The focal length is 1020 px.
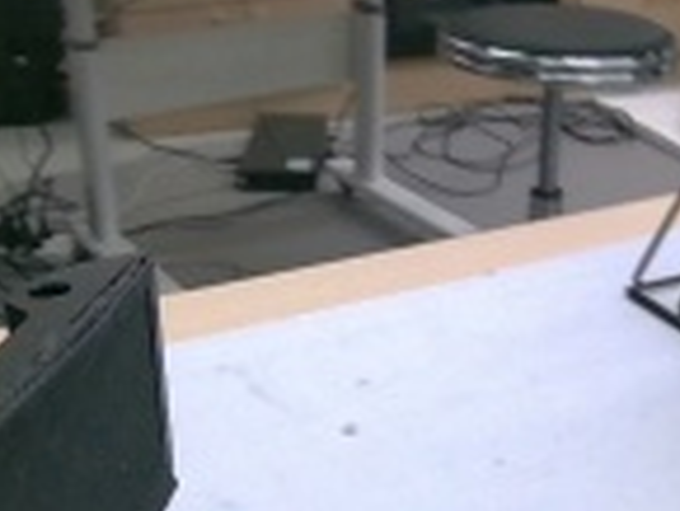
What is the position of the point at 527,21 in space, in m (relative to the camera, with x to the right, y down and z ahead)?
(0.259, -0.321, 1.375)

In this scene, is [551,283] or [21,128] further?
[21,128]

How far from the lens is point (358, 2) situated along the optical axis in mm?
2068

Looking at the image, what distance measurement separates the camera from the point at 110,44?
1886mm

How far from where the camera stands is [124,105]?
194.0cm

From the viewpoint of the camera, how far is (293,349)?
0.442 m

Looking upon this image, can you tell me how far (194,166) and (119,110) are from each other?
0.625m

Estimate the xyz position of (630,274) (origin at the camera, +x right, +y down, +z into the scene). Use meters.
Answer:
(0.147, 0.009, 0.501)

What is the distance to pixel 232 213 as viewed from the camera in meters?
2.292

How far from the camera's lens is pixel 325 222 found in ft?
7.325

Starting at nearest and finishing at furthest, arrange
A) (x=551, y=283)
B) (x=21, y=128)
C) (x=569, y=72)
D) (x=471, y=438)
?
(x=471, y=438)
(x=551, y=283)
(x=569, y=72)
(x=21, y=128)

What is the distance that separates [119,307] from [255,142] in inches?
98.23

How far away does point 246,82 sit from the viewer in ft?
6.699

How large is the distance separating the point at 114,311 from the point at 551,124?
1373 millimetres

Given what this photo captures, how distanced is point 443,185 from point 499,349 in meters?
1.982

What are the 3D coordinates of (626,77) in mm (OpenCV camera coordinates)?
(363, -225, 1255)

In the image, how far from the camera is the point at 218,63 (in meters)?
1.996

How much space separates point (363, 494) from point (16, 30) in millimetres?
2544

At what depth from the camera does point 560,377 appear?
41.5 cm

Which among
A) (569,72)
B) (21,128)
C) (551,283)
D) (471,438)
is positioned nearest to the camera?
(471,438)

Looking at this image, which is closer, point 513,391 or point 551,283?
point 513,391

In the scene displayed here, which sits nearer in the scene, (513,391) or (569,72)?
(513,391)

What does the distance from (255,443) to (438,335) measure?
0.349 feet
